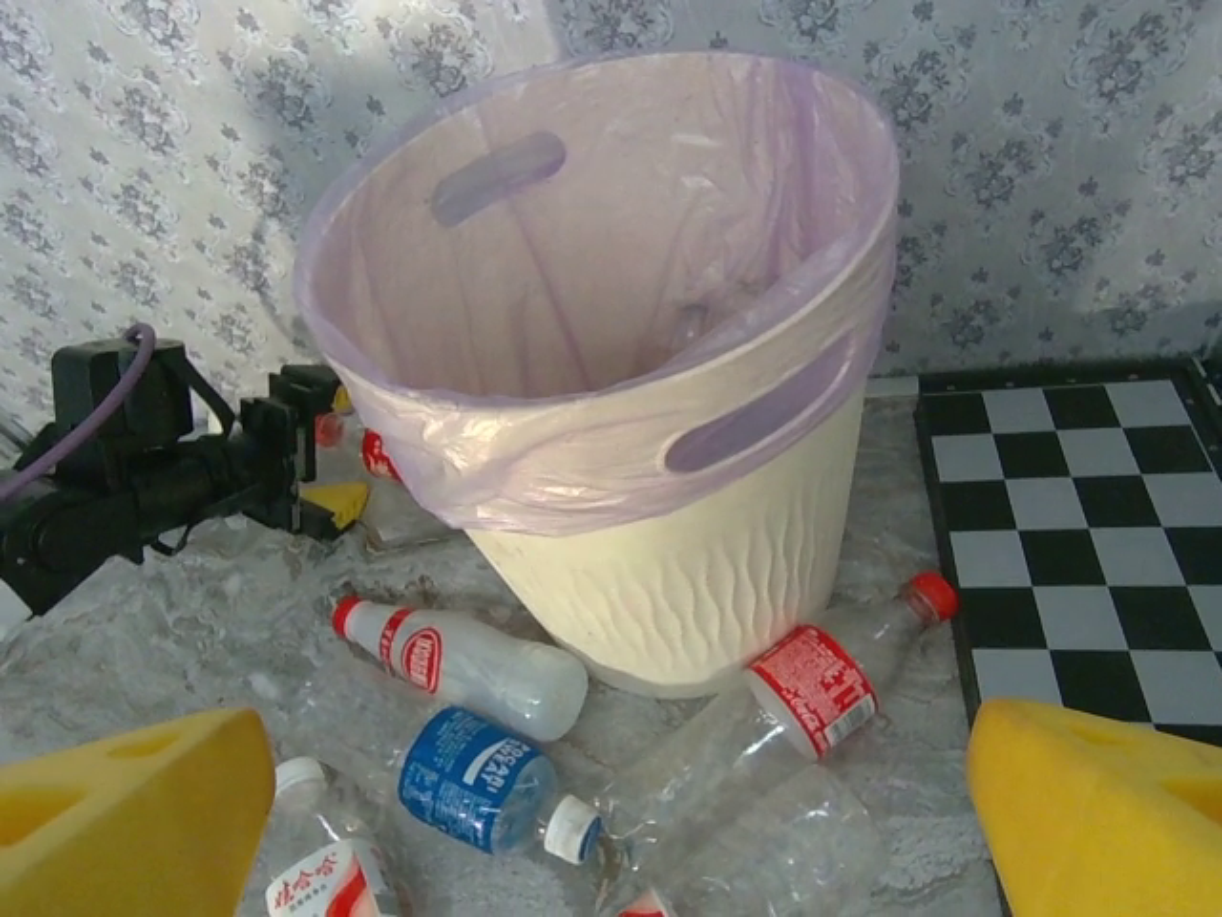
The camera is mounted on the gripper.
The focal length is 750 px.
### How much is the width of the red label at [808, 669]?
approx. 0.061 m

### Give your best guess for how wide the small bottle at [520, 682] is.
approx. 0.052 m

### What depth would a depth sensor at the camera report for the small bottle at [520, 682]?
approx. 0.447 m

